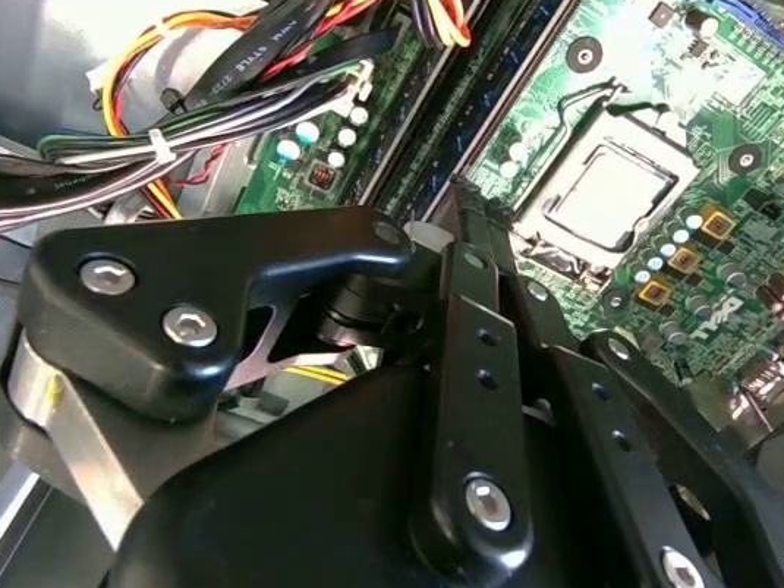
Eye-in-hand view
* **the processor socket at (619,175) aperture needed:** 6 cm
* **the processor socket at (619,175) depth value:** 21 cm
